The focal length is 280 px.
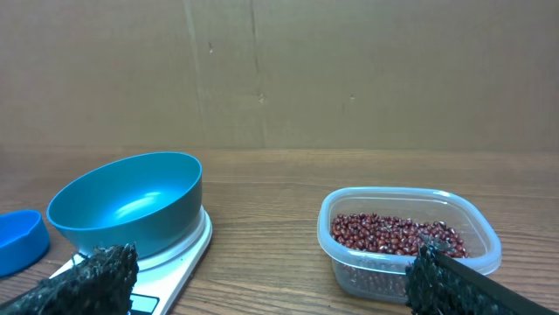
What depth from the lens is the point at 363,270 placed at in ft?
0.832

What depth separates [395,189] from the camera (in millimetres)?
332

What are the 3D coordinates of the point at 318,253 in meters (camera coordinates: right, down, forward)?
(0.050, 0.118, 0.347)

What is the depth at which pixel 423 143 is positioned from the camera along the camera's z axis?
58.2 cm

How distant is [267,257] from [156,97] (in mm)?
492

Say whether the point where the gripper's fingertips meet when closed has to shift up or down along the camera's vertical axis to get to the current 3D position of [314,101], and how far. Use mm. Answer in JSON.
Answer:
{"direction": "up", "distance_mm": 150}

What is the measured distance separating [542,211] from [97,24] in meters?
0.876

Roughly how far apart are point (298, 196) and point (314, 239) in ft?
0.344

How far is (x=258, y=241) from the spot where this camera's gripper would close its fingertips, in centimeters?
29.0

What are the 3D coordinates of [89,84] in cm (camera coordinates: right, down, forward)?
(-45.8, -17.6, 68.7)

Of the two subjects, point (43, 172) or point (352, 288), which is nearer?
point (352, 288)

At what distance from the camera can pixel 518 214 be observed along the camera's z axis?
379mm

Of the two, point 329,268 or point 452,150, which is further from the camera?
point 452,150

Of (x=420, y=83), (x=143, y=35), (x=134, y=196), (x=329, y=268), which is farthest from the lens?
(x=143, y=35)

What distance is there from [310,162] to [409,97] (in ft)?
0.754

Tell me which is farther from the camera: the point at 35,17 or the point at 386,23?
the point at 35,17

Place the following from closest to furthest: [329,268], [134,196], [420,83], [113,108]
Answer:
1. [329,268]
2. [134,196]
3. [420,83]
4. [113,108]

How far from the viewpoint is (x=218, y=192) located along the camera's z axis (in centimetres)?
49.6

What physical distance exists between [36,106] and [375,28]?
2.821 ft

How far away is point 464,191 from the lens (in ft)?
1.445

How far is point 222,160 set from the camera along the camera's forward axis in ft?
2.015

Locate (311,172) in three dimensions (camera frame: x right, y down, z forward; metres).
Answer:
(0.064, 0.031, 0.533)

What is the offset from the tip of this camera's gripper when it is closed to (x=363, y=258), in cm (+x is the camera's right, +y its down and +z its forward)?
(7.5, 5.3, 15.0)

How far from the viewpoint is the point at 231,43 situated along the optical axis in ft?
1.899

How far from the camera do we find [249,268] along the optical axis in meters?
0.334

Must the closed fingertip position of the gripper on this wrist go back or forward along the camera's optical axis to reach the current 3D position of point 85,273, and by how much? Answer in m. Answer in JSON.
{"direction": "back", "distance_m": 0.023}

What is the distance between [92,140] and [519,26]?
0.962 meters
